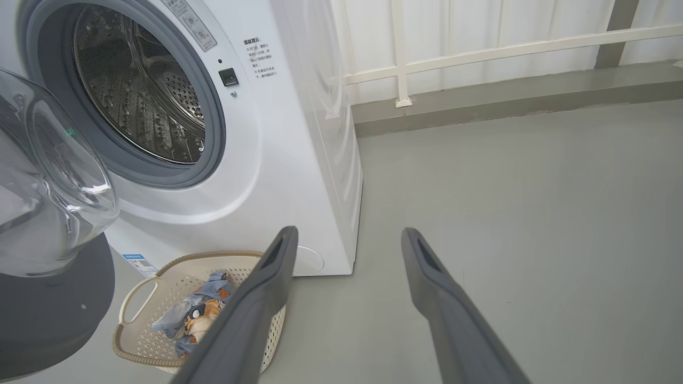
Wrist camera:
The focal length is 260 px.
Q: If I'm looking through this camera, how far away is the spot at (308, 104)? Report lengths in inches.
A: Around 15.2 inches.
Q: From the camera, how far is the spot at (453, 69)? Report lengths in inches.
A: Around 46.0 inches.
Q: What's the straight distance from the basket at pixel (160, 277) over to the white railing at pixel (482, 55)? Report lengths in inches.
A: Around 50.1 inches.
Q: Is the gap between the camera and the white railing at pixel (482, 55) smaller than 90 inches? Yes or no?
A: Yes.
